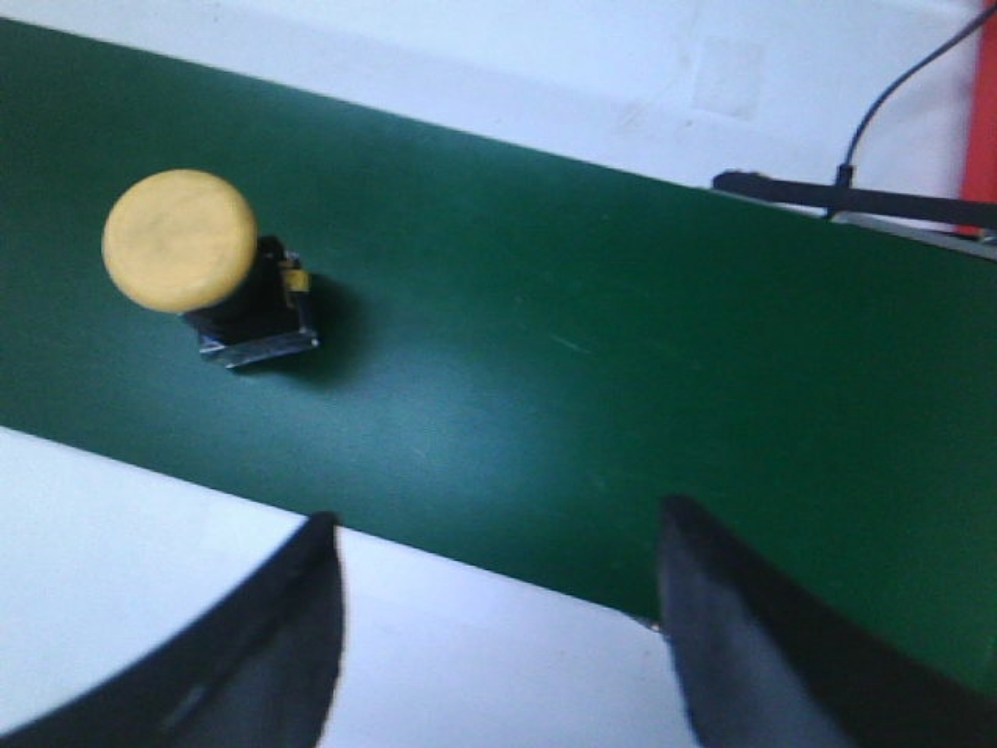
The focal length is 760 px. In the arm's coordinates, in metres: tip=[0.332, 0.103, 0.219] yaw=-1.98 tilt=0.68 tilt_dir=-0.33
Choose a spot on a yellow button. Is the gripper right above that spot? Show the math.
Yellow button: pixel (179, 239)
Spot straight below the gripper: (536, 586)
Offset right in the picture ≈ -0.081 m
Offset up in the picture ≈ 0.084 m
Picture right, in the arm's axes = (cos(yaw), sin(yaw)) = (cos(-1.98), sin(-1.98)) = (-0.398, -0.917)
Picture up, in the arm's axes = (-sin(yaw), cos(yaw)) = (0.917, -0.398)
Move = offset right × picture right + offset up × picture up = -0.081 × (-0.398, -0.917) + 0.084 × (0.917, -0.398) = (0.109, 0.041) m
Target = tip + move = (0.332, 0.103) + (0.109, 0.041) = (0.441, 0.144) m
Length of the move = √(0.109² + 0.041²) = 0.116 m
Lined up (within 0.02 m)? 0.116 ≥ 0.02, so no
